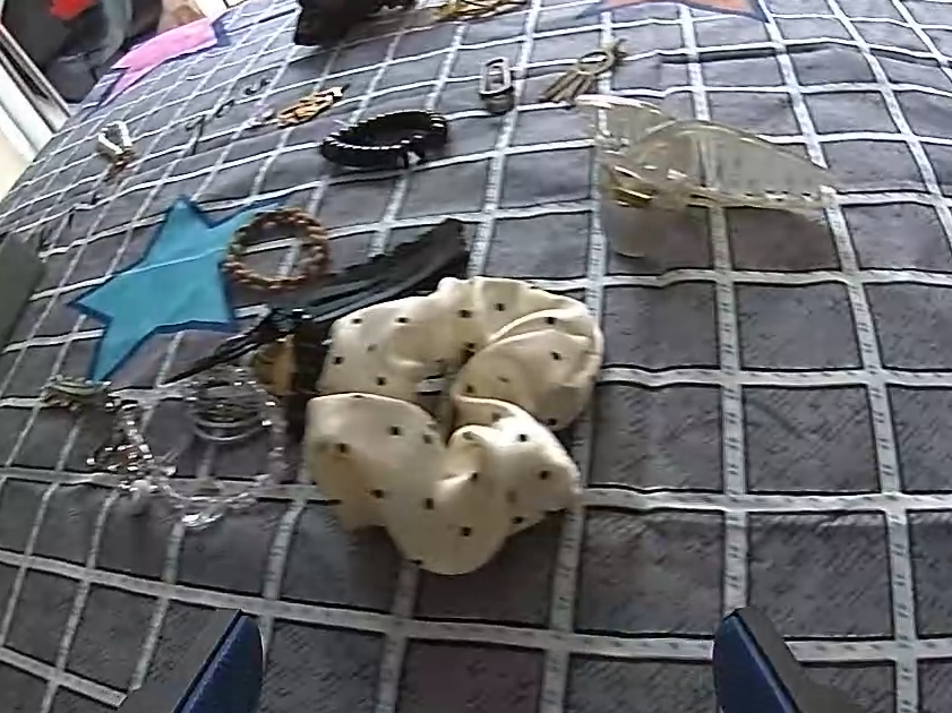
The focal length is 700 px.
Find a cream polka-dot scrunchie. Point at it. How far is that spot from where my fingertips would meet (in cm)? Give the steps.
Where the fingertips would meet: at (490, 630), depth ≈ 12.9 cm
Cream polka-dot scrunchie: at (525, 352), depth ≈ 18.4 cm
Ahead = object depth - fingertip depth = 18.4 - 12.9 = 5.5 cm
Right of the fingertips ≈ 1.0 cm
Down from the fingertips ≈ -5.9 cm
Total distance = sqrt(ahead^2 + right^2 + down^2) = sqrt(5.5^2 + 1.0^2 + (-5.9)^2) = 8.1 cm
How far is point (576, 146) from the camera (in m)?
0.26
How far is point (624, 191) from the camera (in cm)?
21.6
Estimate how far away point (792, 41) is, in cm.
27.4
